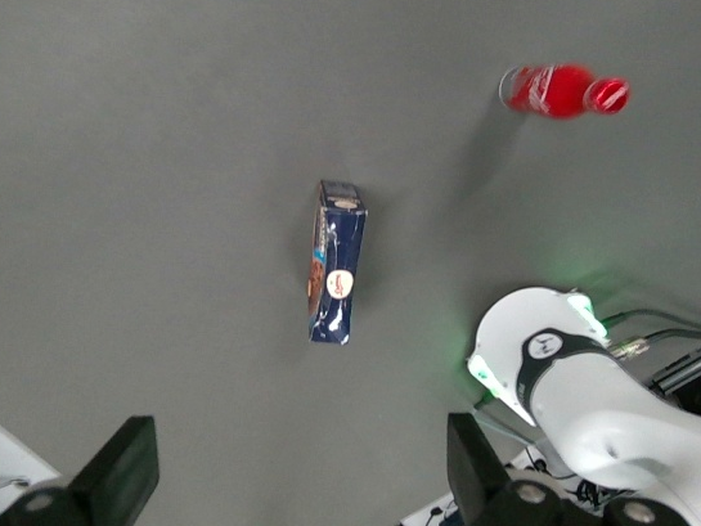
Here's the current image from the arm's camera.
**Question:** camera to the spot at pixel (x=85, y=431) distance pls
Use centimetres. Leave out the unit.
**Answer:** 68.6

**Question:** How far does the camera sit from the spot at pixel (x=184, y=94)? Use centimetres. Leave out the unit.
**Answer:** 54.1

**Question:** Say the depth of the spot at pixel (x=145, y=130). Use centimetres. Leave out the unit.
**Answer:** 55.1

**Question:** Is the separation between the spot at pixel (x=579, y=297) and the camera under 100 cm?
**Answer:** yep

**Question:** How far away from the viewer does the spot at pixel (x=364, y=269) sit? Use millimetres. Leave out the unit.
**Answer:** 649

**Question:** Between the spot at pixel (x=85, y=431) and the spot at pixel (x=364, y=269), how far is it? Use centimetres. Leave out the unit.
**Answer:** 45.2

